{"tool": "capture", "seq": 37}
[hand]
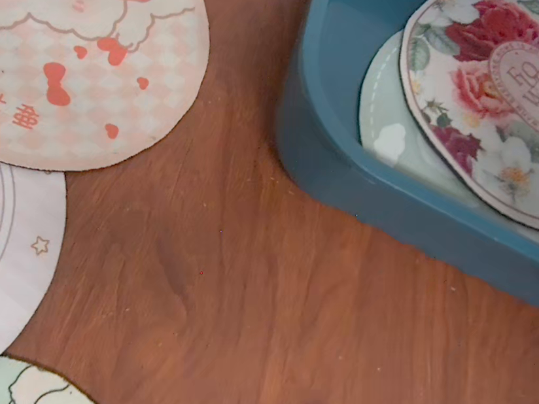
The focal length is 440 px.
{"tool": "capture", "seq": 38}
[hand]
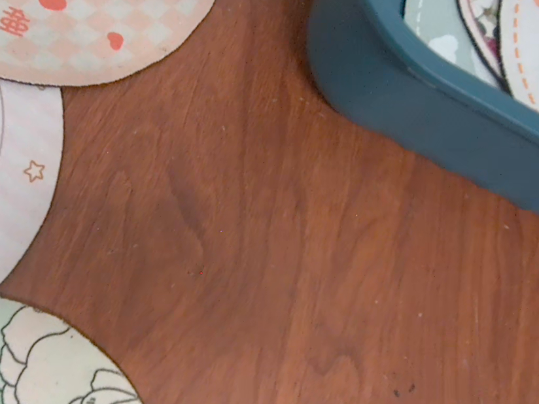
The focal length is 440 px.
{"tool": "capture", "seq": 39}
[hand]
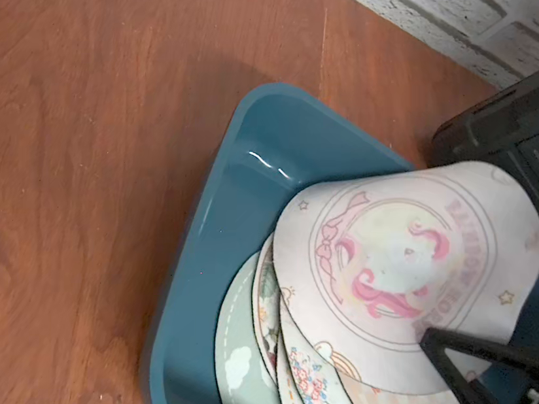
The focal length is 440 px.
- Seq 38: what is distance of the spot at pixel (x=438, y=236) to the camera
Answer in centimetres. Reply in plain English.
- Judging by eye, the spot at pixel (x=438, y=236) is 23 cm from the camera.
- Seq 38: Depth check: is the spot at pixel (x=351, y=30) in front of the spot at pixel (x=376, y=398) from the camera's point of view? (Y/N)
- Y
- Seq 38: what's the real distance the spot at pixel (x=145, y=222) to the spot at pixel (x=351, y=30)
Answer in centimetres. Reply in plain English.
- As the crow flies, the spot at pixel (x=145, y=222) to the spot at pixel (x=351, y=30) is 11 cm.
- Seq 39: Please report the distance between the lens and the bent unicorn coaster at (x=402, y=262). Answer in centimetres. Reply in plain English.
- Along the camera's viewing axis, the bent unicorn coaster at (x=402, y=262) is 34 cm out.
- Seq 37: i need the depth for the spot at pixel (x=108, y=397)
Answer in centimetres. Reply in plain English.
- The estimated depth of the spot at pixel (x=108, y=397) from the camera is 19 cm.
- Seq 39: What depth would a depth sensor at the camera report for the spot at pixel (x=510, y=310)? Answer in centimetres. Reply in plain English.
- The camera sees the spot at pixel (x=510, y=310) at a depth of 33 cm.
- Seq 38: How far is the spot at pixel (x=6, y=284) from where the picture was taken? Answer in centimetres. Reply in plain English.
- The spot at pixel (x=6, y=284) lies at roughly 16 cm from the camera.
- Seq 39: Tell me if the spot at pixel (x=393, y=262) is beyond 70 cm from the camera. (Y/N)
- N
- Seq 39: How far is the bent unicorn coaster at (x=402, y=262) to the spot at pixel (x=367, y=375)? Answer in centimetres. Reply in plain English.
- The 3D distance between the bent unicorn coaster at (x=402, y=262) and the spot at pixel (x=367, y=375) comes to 8 cm.
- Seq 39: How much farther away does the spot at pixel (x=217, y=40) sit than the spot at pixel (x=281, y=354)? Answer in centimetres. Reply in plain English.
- Along the optical axis, the spot at pixel (x=217, y=40) lies beyond the spot at pixel (x=281, y=354) by 7 cm.
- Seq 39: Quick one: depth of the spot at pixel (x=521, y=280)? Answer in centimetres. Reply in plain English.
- Judging by eye, the spot at pixel (x=521, y=280) is 34 cm from the camera.
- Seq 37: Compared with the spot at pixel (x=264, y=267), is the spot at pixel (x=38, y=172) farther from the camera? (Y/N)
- N
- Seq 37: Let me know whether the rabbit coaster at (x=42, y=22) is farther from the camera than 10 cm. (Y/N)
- Y
